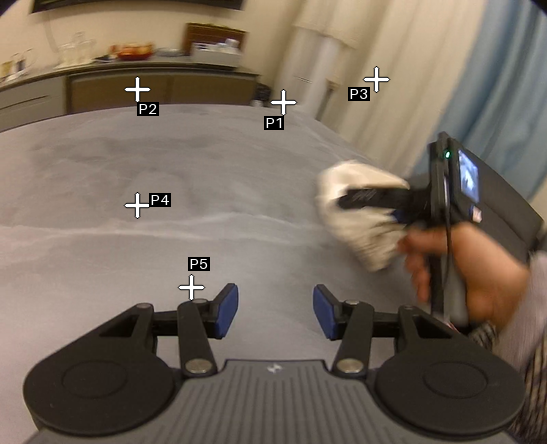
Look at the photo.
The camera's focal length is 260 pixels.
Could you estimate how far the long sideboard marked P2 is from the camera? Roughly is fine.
Roughly 103 cm.
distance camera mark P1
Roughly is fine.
Around 167 cm.
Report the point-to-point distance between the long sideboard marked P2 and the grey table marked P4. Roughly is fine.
The distance is about 120 cm.
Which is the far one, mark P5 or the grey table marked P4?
The grey table marked P4 is more distant.
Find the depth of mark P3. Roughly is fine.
Maybe 139 cm.
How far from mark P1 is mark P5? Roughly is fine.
Somewhere around 177 cm.
